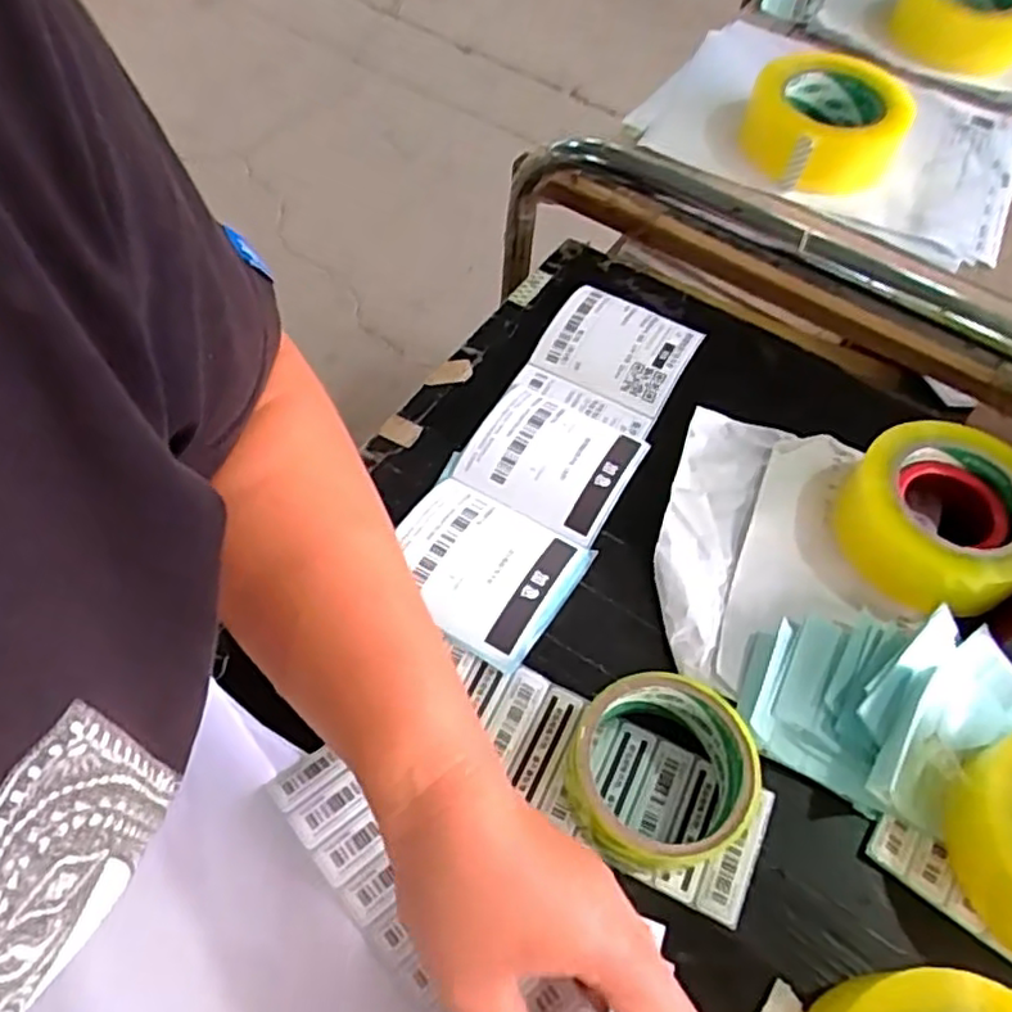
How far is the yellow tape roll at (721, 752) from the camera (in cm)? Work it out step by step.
Edges: (663, 671), (663, 873)
Actual span ≈ 10.3 cm
Apparent span = 873 - 671 = 202 px
Focal length ≈ 800 px
Depth = focal length · actual span / apparent span = 800 · 10.3 / 202 = 40.8 cm
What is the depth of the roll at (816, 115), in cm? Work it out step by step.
Edges: (740, 122), (912, 122)
Actual span ≈ 14.4 cm
Apparent span = 912 - 740 = 172 px
Depth = focal length · actual span / apparent span = 800 · 14.4 / 172 = 67.0 cm
